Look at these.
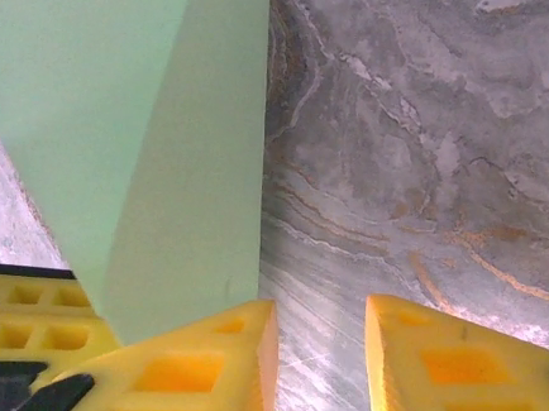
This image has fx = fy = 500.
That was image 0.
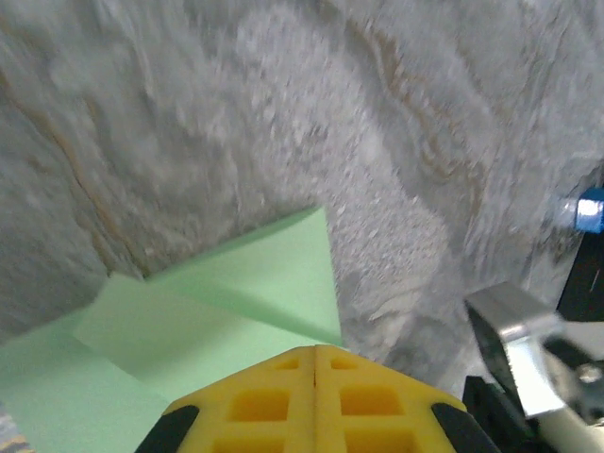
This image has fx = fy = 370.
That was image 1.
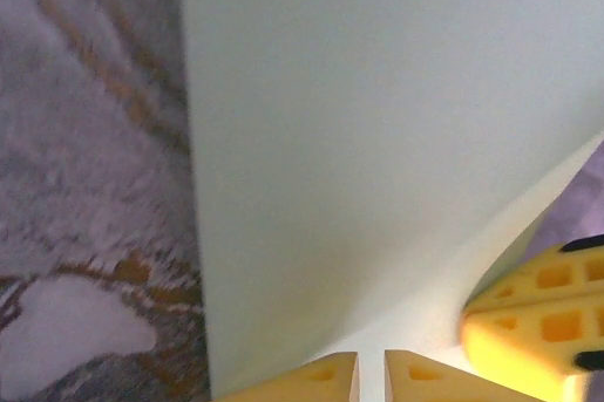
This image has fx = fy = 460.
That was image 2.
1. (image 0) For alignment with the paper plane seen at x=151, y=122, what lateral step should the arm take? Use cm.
Centering the tool tip on the paper plane seen at x=151, y=122 calls for a sideways translation of 4.0 cm left.
